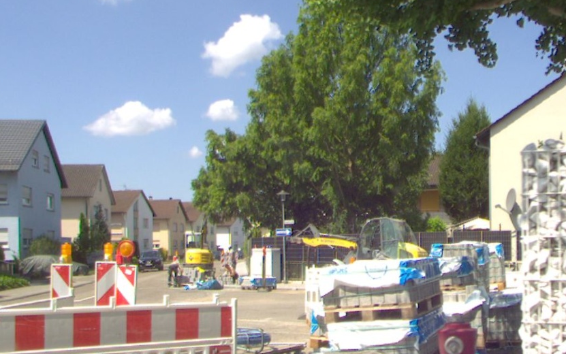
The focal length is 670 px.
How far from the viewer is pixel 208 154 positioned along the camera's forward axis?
116 feet

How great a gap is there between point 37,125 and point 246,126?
24.3 m

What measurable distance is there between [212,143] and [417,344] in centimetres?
3044

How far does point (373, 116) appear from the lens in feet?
99.9

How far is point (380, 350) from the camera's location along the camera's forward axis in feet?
17.7

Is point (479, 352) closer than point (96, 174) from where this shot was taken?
Yes

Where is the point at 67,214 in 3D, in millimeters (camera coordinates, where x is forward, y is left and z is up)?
(66394, 20494, -3636)

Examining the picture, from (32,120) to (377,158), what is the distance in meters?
30.8

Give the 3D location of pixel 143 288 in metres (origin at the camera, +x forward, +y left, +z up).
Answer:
(8.98, 1.83, -1.44)

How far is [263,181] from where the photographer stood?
3787cm

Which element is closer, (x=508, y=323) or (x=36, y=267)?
(x=508, y=323)

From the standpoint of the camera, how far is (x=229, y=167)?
34320mm

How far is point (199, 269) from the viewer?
30.8m

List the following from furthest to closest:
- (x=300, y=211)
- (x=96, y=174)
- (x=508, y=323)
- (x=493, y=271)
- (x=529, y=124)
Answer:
(x=96, y=174) > (x=300, y=211) > (x=529, y=124) > (x=493, y=271) > (x=508, y=323)

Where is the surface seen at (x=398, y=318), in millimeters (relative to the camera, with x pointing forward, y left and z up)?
(5674, -1012, -1181)

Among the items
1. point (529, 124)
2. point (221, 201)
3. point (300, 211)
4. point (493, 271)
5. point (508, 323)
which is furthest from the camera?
point (300, 211)

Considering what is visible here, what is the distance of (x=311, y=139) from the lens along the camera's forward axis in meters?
29.7

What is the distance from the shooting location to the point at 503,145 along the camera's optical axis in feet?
94.4

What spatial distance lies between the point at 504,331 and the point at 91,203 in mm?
61135

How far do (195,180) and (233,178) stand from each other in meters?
3.39

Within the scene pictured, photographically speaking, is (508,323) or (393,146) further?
(393,146)

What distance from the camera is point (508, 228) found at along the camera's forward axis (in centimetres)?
2836

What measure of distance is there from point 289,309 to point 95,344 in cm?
1109
